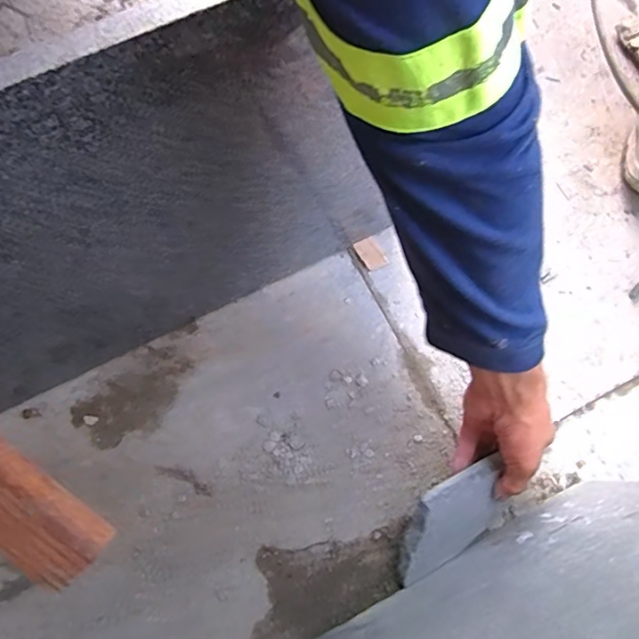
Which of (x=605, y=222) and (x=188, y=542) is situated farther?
(x=605, y=222)

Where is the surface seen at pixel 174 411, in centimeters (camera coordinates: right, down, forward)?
(-17.0, 10.8, 59.4)

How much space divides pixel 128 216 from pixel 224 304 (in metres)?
0.25

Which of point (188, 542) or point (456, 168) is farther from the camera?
point (188, 542)

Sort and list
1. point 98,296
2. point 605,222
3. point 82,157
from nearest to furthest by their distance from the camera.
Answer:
point 82,157
point 98,296
point 605,222

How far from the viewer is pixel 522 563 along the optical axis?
0.42 meters

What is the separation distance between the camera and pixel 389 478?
57.4cm

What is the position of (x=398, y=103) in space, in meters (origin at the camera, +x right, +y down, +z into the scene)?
(0.033, -0.092, 0.215)

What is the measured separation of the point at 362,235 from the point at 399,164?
15.76 inches

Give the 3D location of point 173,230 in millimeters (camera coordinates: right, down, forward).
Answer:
(-121, -74, 420)

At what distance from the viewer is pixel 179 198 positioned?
384mm

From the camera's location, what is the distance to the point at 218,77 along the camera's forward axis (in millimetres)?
301

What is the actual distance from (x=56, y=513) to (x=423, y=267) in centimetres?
24.4

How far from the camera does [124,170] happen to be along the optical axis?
12.98 inches

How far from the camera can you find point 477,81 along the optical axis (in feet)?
0.68

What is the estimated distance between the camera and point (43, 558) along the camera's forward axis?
0.23 metres

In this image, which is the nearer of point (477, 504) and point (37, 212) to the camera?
point (37, 212)

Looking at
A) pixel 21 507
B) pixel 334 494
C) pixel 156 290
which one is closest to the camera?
pixel 21 507

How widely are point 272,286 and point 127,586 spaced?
367 millimetres

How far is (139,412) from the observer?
0.59m

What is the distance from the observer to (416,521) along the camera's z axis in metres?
0.49

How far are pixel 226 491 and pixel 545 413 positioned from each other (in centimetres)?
34.1

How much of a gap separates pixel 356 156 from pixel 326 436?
313 mm
